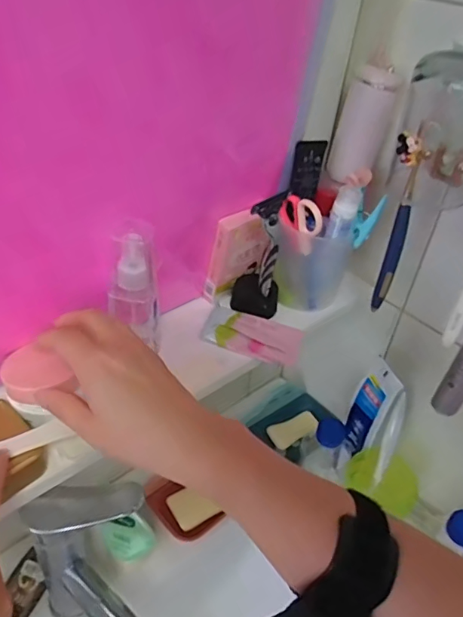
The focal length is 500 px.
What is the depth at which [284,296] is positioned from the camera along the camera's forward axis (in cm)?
50.8

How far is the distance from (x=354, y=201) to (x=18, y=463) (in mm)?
338

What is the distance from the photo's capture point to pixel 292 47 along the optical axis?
40.3cm

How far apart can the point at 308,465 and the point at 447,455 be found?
17.3 cm

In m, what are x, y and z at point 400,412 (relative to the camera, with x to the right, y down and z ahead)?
(0.198, 0.123, 0.582)

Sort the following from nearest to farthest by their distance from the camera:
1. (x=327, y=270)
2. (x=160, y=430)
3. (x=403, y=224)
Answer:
(x=160, y=430), (x=403, y=224), (x=327, y=270)

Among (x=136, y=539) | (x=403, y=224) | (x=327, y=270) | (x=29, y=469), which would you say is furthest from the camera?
(x=136, y=539)

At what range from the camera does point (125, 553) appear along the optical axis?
547 mm

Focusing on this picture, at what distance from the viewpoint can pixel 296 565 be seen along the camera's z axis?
0.28 metres

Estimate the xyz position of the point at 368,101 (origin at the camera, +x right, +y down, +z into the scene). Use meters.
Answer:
(0.131, -0.197, 0.472)

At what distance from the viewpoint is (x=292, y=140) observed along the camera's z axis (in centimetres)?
45.7

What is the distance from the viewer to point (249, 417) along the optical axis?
686 millimetres

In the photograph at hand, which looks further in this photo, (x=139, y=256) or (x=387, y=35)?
(x=387, y=35)

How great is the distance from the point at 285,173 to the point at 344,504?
0.998 ft

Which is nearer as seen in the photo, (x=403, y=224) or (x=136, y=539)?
(x=403, y=224)

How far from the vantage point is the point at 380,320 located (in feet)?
2.00

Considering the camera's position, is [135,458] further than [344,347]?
No

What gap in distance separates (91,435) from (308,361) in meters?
0.48

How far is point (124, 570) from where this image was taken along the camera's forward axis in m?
0.55

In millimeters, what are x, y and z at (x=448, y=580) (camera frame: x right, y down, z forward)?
(121, 151, 275)

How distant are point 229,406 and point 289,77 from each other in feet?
1.50

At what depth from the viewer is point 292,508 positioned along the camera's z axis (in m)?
0.28

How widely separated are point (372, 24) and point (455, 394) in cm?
35.3
